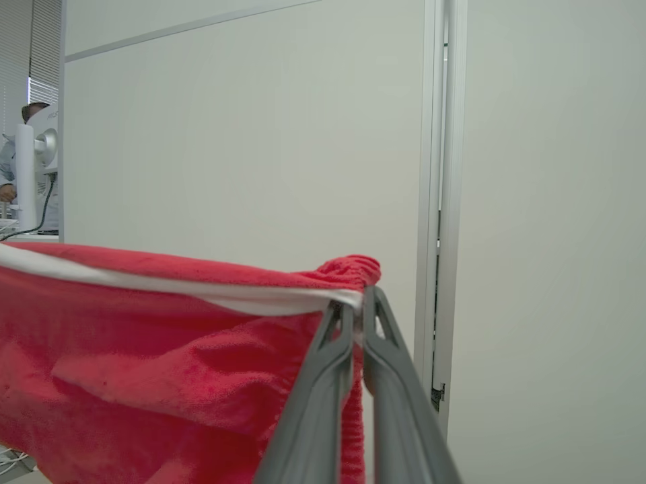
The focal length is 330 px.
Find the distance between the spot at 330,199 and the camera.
about 67.3 cm

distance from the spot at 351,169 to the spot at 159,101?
about 53.6 cm

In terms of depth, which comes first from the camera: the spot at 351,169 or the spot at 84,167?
the spot at 351,169

